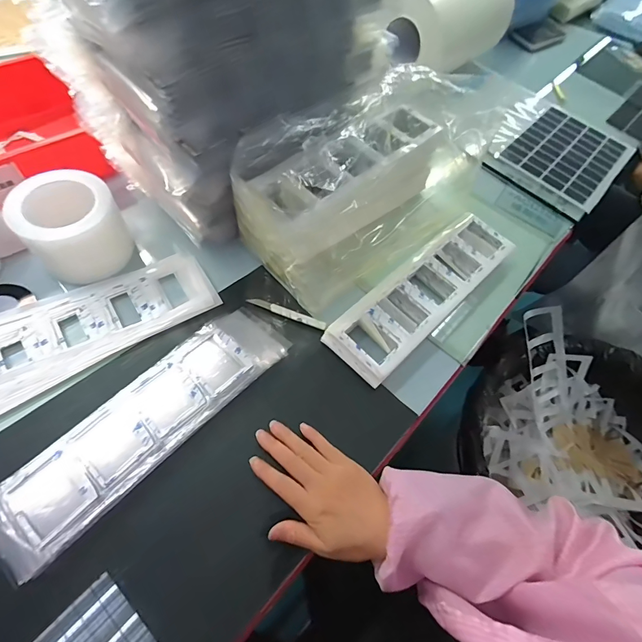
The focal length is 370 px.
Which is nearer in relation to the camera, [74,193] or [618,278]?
[74,193]

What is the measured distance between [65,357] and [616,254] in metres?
1.07

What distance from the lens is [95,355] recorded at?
44.0cm

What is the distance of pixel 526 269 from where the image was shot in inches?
22.66

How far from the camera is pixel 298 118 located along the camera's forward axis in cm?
43.9

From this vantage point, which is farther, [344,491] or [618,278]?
[618,278]

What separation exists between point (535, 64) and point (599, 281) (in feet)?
2.64

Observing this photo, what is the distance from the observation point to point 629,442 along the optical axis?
858mm

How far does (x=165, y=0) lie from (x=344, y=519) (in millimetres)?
477

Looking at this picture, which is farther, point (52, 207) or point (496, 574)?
point (52, 207)

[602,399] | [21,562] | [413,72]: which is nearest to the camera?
[21,562]

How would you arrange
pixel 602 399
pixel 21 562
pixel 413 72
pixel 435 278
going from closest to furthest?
1. pixel 21 562
2. pixel 413 72
3. pixel 435 278
4. pixel 602 399

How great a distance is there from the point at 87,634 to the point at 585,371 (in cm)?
274.2

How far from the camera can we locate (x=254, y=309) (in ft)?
1.63

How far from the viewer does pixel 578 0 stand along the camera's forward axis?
1.07 meters

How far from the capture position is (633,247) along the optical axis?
0.83 metres

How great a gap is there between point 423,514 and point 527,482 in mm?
557

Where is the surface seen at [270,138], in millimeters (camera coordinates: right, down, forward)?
(-58, -210, 430)

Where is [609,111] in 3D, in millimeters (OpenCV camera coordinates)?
(673, -489, 873)

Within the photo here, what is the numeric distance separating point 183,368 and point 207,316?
3.30 inches

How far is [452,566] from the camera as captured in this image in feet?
1.15

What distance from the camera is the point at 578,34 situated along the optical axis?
1.06 meters

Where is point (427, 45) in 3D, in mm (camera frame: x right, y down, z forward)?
(196, -506, 686)
